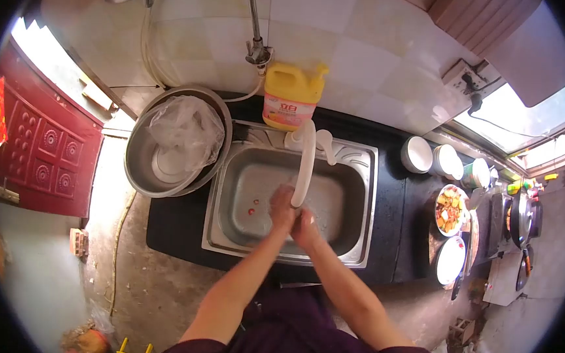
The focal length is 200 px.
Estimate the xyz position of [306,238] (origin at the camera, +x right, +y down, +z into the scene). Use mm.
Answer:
(54, 145, 452)

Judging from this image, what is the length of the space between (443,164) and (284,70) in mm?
646

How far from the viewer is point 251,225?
73.7 cm

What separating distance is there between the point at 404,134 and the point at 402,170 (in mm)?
131

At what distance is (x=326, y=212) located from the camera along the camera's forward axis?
0.76m

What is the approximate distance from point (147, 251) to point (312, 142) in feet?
4.47

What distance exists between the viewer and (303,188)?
13.33 inches

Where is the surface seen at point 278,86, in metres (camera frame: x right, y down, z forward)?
(-0.010, -0.219, 0.454)

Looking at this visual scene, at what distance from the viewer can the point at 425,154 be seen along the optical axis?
58.4 centimetres

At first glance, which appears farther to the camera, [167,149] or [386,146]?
[386,146]

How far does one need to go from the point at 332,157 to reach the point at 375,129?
0.685 feet

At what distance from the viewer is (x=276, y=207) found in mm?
509

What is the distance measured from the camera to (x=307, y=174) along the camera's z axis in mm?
333

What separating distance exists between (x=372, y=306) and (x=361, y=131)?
50.2 centimetres

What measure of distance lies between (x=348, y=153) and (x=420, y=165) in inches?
10.80

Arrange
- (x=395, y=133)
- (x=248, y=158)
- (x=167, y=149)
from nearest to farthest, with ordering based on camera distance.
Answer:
(x=167, y=149), (x=395, y=133), (x=248, y=158)

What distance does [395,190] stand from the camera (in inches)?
24.64

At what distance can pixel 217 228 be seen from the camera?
56.6 cm

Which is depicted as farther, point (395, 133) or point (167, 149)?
point (395, 133)

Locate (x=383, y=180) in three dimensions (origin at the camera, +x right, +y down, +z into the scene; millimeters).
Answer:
(348, 16, 631)

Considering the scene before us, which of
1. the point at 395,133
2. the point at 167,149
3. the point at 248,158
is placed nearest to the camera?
the point at 167,149

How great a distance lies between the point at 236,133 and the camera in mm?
600
